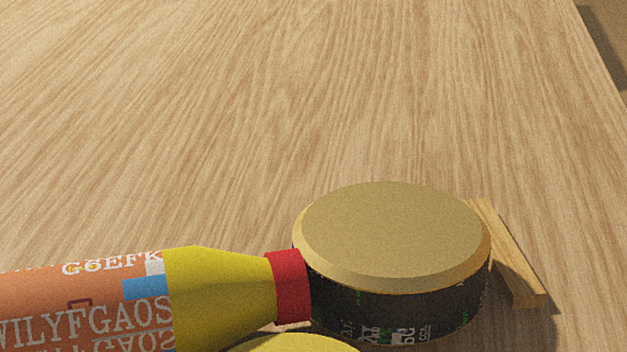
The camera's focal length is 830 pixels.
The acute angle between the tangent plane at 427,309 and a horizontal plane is 90°.
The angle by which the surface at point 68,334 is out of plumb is 25°.
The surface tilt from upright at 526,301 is 1°.
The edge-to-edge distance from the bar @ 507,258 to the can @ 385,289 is 8 mm.
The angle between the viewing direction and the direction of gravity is 61°.
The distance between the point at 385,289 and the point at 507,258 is 86 mm.
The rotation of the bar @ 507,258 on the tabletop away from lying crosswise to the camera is 82°.
